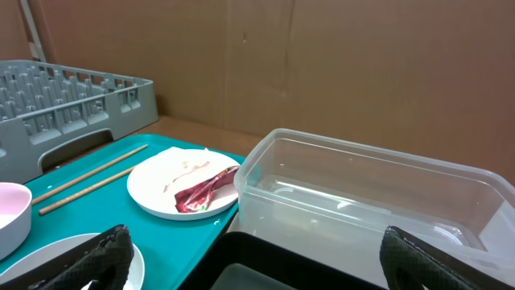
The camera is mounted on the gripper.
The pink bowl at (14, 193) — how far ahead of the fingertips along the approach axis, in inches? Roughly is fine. about 7 in
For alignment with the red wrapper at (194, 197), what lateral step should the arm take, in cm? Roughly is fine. 9 cm left
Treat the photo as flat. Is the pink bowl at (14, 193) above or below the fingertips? above
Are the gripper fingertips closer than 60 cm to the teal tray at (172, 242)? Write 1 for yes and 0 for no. 1
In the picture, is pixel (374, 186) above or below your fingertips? above
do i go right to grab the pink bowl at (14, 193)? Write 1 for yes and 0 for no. 0
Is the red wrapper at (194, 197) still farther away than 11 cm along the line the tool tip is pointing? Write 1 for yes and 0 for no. 1
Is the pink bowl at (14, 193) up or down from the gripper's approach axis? down
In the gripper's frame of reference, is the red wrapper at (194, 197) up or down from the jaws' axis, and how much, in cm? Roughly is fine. 15 cm down
